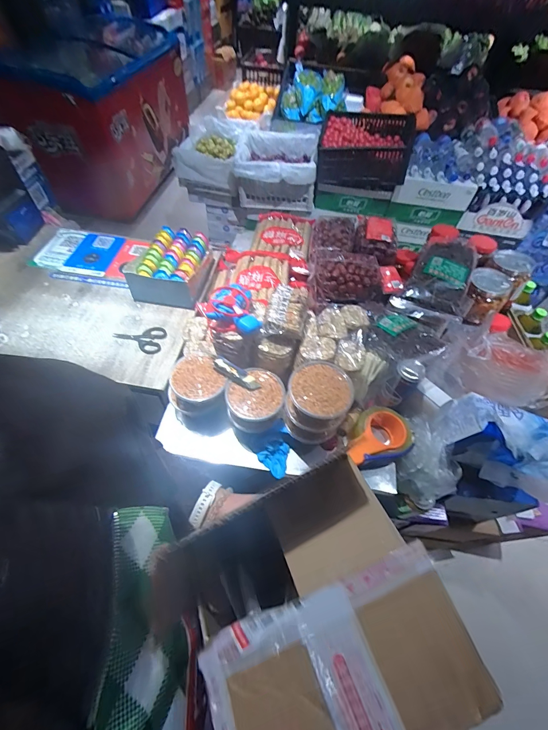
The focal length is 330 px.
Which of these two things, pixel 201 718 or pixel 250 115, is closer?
pixel 201 718

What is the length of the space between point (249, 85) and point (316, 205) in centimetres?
110.7

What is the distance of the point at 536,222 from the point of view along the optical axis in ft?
5.558

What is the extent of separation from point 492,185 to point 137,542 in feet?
6.653

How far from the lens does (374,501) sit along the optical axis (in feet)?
1.052

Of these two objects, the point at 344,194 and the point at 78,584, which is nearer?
the point at 78,584

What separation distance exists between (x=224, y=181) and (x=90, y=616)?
200.3 centimetres

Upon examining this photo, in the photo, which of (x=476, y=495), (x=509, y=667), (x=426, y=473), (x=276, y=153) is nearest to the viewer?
(x=426, y=473)

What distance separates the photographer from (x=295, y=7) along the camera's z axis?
5.187 ft

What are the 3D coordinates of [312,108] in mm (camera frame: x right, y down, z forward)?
(195, -1295, 1640)

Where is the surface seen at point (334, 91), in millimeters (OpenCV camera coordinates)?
(294, -1331, 1582)

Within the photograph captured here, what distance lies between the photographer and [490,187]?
158.1cm

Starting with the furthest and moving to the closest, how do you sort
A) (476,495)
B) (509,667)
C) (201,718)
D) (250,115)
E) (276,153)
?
(250,115) → (276,153) → (509,667) → (476,495) → (201,718)

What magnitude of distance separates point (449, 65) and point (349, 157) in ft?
3.121

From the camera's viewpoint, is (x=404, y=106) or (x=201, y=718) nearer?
(x=201, y=718)

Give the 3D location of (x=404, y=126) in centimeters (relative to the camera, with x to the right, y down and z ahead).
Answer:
(63.7, -116.6, 158.9)

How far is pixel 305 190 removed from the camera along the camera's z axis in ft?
5.579

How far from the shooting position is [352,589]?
0.248m

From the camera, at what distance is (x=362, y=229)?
901 mm

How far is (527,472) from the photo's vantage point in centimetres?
68.0

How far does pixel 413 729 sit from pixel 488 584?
1.455 meters

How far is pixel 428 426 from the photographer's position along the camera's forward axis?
69.0 centimetres

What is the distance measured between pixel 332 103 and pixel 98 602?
205.8 centimetres
